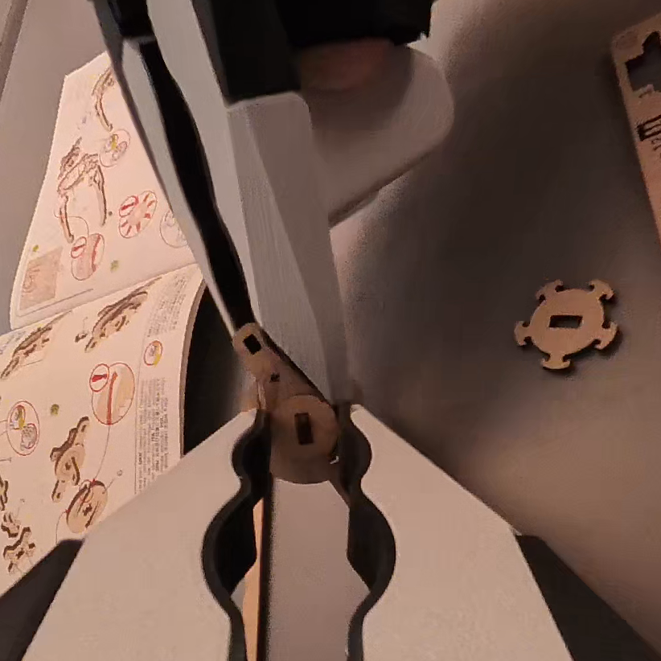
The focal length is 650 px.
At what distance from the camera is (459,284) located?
18.5cm

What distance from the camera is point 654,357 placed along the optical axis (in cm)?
14.8

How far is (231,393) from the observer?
21.7 centimetres

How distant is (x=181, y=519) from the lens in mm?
94

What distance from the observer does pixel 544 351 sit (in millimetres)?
160

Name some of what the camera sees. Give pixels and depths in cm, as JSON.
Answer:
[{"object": "round wooden disc", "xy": [301, 438], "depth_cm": 14.9}, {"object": "grey table", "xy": [498, 199], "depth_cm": 19.1}]

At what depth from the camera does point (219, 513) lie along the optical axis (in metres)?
0.095

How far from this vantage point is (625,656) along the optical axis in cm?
7.1

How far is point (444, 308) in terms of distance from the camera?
0.605ft

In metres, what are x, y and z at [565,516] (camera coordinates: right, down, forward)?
(0.052, 0.043, 0.141)
